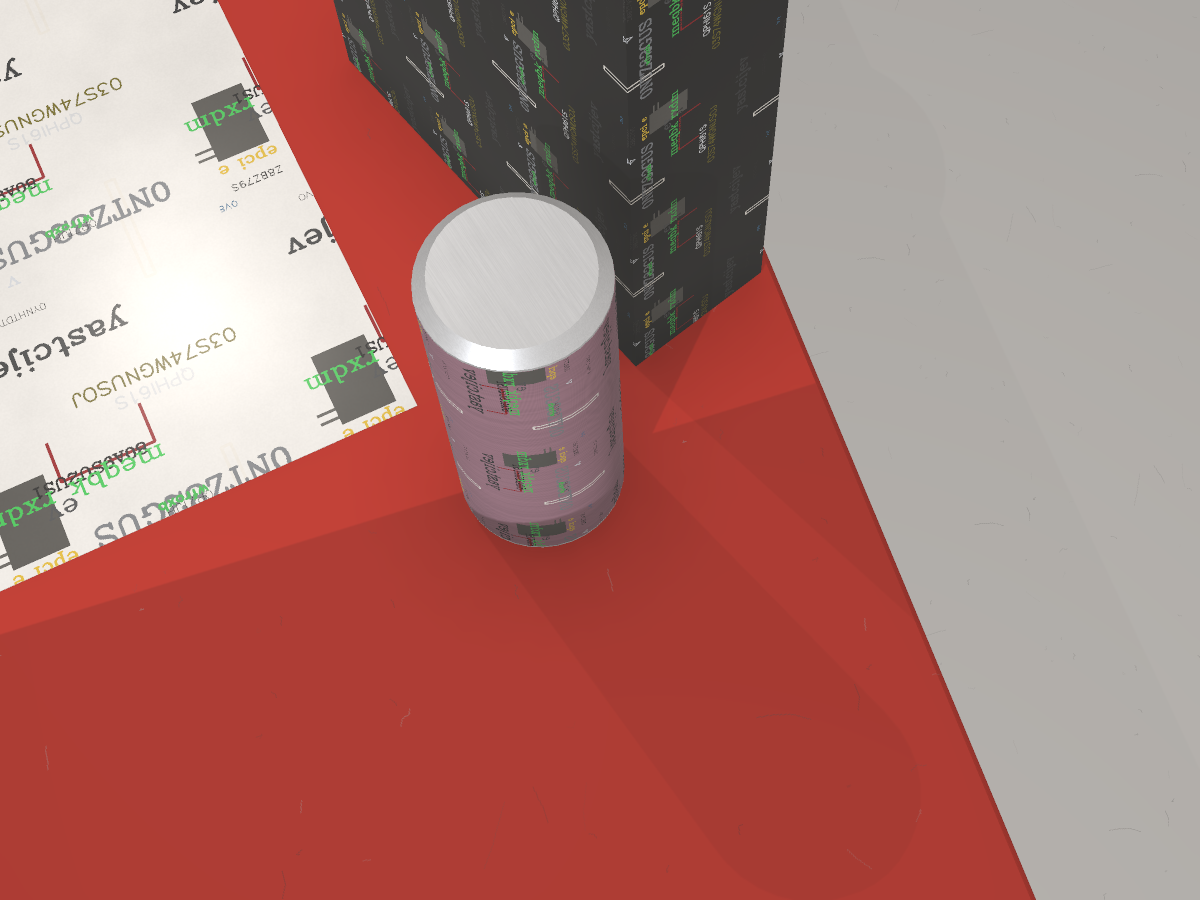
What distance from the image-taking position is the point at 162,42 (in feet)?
2.17

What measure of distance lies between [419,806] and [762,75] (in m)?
0.24

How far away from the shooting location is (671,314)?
58.9 cm

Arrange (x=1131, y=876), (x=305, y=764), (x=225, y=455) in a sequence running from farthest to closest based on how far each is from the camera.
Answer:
(x=1131, y=876) > (x=225, y=455) > (x=305, y=764)

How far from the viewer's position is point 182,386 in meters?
0.60

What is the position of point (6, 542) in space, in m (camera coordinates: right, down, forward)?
(-0.192, 0.030, 0.584)

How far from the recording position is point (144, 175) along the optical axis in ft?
2.10

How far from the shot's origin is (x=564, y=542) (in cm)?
57.2

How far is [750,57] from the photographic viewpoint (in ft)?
1.61

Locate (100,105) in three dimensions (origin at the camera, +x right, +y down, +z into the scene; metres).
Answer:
(-0.180, -0.124, 0.652)

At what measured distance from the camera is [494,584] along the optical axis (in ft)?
1.88

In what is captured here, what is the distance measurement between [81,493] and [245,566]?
2.43 inches

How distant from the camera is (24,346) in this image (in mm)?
613

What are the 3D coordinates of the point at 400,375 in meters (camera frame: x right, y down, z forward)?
(-0.067, -0.025, 0.604)

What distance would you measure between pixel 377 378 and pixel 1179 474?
106.4 cm

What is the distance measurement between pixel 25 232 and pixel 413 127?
140 mm

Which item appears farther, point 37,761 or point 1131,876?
point 1131,876

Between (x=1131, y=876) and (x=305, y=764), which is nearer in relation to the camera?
(x=305, y=764)

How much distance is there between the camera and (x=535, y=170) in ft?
1.83

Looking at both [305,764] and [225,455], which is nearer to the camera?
[305,764]

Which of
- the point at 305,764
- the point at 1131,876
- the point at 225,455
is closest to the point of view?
the point at 305,764

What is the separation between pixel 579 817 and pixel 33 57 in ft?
1.13

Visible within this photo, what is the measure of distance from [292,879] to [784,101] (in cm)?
124.8
